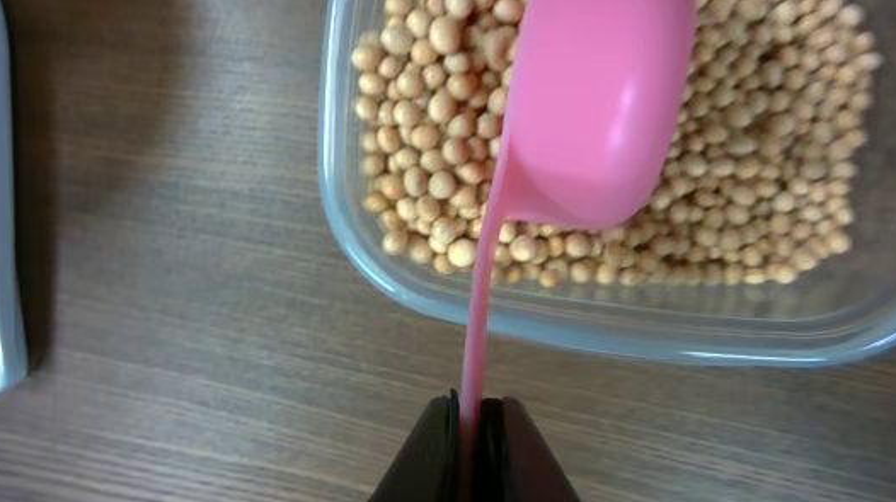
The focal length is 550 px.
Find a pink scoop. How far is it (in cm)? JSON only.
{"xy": [608, 19], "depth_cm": 10.6}
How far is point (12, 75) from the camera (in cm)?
23.2
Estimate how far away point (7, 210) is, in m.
0.227
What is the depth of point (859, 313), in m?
0.133
